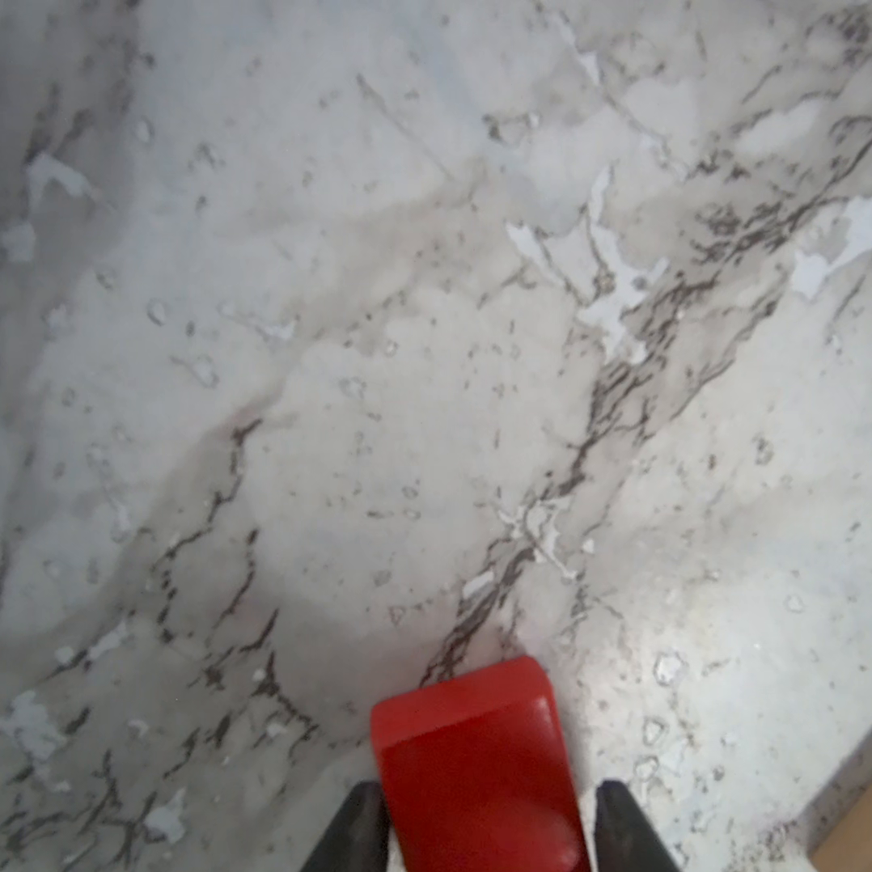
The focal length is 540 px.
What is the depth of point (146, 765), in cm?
9.2
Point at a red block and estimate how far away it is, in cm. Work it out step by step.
Position in the image: (469, 739)
Endpoints: (402, 851), (577, 810)
Span in pixels = sqrt((577 - 402)**2 + (851 - 810)**2) = 180 px
Physical span ~ 2.8 cm
Depth = focal length * physical span / span in pixels = 540 * 2.8 / 180 = 8.4 cm
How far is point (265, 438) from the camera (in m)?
0.09
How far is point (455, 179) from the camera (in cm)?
9.1
